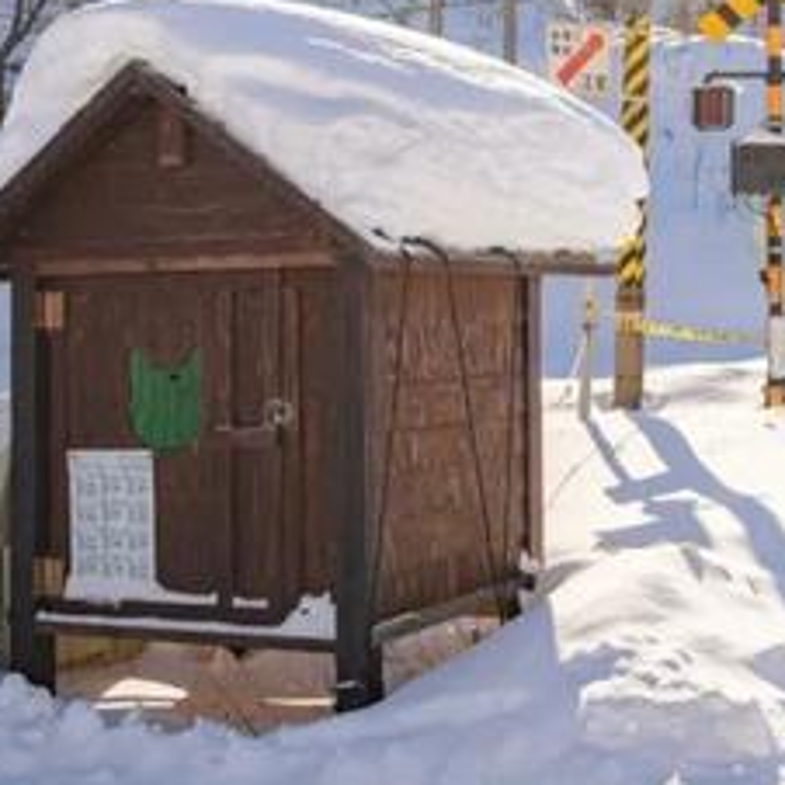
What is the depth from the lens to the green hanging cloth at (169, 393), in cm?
690.2
